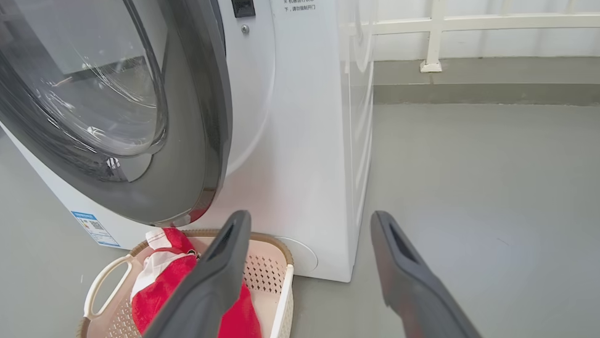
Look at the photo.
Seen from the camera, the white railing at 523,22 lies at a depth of 38.3 inches.
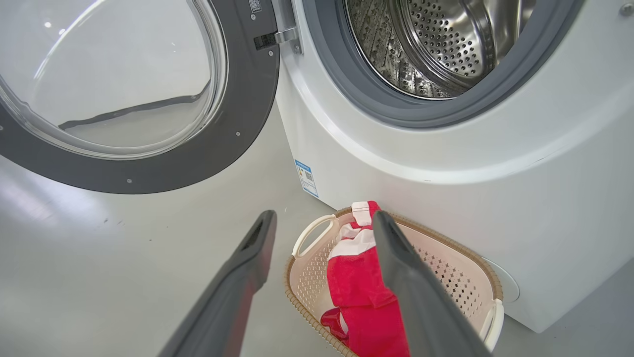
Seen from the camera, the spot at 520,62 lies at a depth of 8.5 inches.
